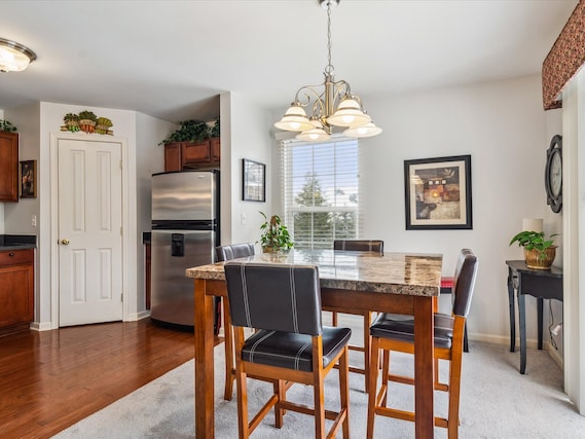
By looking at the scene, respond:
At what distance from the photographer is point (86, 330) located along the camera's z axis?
382cm

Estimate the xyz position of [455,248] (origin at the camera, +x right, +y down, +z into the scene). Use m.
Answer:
(1.59, 0.28, 3.38)

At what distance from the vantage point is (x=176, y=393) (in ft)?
7.84

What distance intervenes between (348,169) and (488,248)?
5.25ft

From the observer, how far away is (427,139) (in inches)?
138

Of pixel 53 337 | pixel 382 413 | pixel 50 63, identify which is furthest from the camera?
pixel 53 337

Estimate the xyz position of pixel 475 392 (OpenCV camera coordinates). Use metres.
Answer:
(1.22, 1.15, 2.32)

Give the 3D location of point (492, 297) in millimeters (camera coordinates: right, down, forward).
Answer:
(1890, 736, 3267)

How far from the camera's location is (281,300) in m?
1.43

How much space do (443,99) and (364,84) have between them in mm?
804

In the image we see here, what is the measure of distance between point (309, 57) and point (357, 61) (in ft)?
1.31

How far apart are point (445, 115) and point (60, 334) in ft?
14.8

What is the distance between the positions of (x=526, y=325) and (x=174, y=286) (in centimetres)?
348

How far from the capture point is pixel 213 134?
4.13 meters

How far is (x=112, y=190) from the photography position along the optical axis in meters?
4.12

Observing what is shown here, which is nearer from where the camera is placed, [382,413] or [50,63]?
[382,413]

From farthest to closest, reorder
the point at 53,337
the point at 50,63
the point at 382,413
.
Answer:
1. the point at 53,337
2. the point at 50,63
3. the point at 382,413

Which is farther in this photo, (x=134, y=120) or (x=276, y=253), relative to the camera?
(x=134, y=120)

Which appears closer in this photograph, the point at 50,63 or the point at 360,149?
the point at 50,63

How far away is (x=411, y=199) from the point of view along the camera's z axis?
139 inches

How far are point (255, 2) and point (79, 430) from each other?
8.67 feet

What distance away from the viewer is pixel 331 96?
6.64 feet

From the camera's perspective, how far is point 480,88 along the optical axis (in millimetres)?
3287
